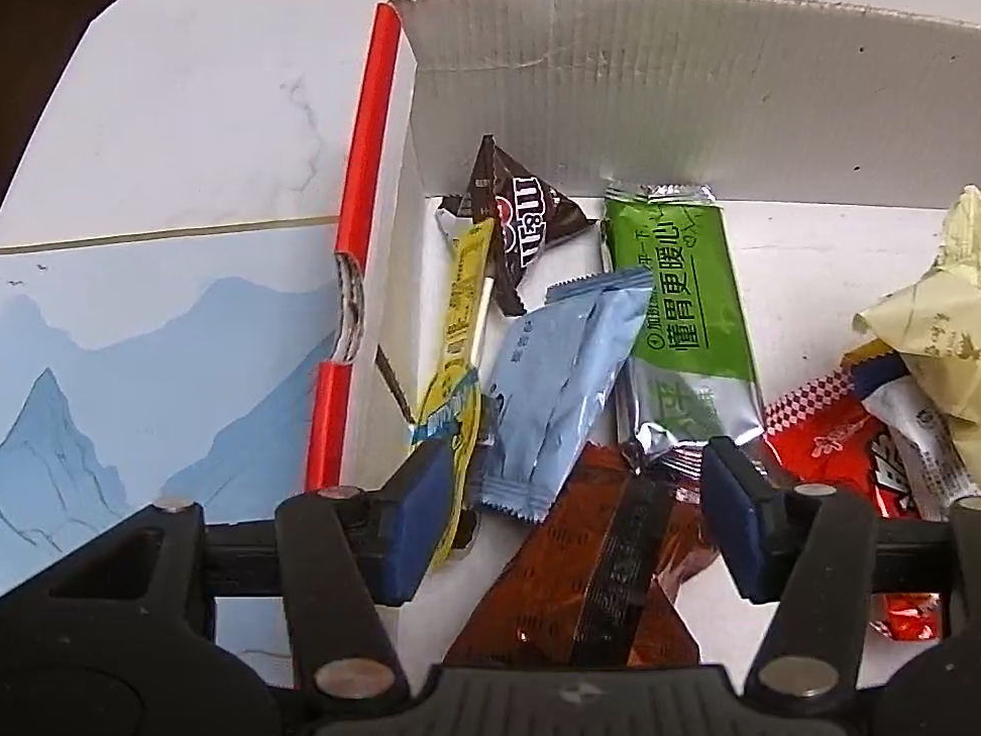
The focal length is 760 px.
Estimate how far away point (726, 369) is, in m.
0.25
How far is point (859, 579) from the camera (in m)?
0.08
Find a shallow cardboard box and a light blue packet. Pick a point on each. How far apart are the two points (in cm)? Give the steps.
Shallow cardboard box: pixel (836, 128), depth ≈ 28.3 cm
Light blue packet: pixel (566, 351), depth ≈ 24.0 cm
Gap across the image ≈ 13.4 cm
Depth gap = 28.3 - 24.0 = 4.3 cm
Distance = sqrt(gap across the image^2 + depth gap^2) = sqrt(13.4^2 + 4.3^2) = 14.1 cm
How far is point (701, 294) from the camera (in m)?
0.27
